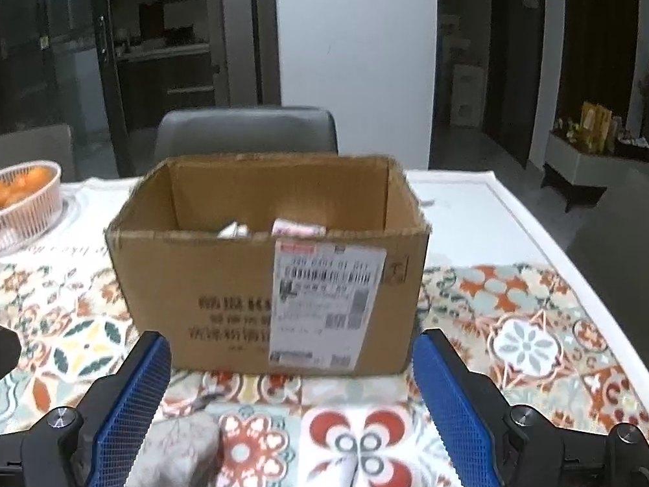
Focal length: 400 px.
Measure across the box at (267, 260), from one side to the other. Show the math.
True size: about 20.6 cm
Edge pixels: (265, 374), (269, 153)
Apparent size = sqrt((269 - 265)^2 + (374 - 153)^2) = 221 px
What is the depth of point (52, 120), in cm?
164.6
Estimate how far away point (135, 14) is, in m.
3.25
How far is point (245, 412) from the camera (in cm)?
30.6
